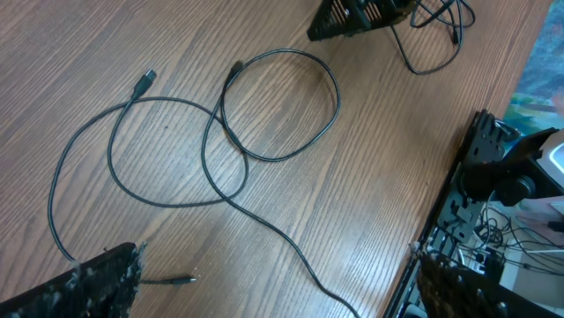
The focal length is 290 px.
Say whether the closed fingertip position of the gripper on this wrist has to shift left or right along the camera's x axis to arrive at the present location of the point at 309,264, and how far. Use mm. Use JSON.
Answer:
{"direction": "right", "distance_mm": 41}

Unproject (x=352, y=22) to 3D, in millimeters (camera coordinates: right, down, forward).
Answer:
(77, -151, 314)

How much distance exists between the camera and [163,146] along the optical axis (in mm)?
402

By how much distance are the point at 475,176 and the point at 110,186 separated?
1.744ft

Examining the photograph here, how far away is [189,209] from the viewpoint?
0.399 metres

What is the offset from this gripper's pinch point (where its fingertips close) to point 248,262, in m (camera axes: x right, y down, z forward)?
(-0.048, 0.113, 0.313)

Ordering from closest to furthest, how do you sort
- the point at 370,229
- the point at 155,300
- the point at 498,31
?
the point at 155,300 → the point at 370,229 → the point at 498,31

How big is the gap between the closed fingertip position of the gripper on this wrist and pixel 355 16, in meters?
0.294

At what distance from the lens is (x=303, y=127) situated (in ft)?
1.505

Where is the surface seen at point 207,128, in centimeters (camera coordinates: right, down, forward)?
(-11.1, -4.6, 42.0)

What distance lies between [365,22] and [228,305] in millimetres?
394

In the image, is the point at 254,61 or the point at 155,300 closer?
the point at 155,300

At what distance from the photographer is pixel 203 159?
16.23 inches

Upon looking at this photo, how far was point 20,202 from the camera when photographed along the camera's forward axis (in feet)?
1.152

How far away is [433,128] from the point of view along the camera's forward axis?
521 millimetres

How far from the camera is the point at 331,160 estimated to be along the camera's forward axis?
46.3 cm

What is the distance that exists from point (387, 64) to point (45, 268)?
0.594 meters

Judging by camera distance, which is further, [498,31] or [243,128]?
[498,31]

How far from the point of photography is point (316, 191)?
44.9 centimetres

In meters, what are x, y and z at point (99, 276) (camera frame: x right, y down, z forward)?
(-0.048, 0.031, 0.074)

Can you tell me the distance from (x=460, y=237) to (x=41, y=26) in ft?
2.292

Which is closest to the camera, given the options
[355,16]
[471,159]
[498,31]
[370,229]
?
[355,16]

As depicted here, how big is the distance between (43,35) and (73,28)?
0.037 m

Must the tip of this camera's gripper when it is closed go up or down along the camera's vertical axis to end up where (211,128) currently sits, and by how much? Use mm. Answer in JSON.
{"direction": "up", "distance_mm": 80}

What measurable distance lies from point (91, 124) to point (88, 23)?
148mm

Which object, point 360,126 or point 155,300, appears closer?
point 155,300

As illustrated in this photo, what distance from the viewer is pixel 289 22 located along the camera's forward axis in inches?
18.90
